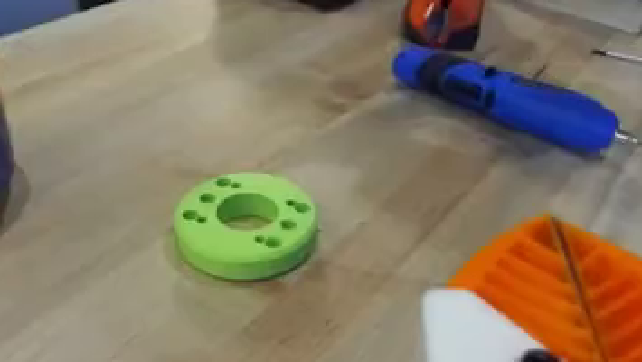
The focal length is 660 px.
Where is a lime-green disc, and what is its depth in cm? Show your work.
Position in the image: (246, 212)
Opposite edges: (174, 226), (317, 226)
Apparent span = 317 - 174 = 143 px
True span: about 8.6 cm
Distance = focal length * true span / apparent span = 660 * 8.6 / 143 = 39.7 cm
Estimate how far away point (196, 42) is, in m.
0.65
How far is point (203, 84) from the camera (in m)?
0.58
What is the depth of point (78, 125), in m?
0.51
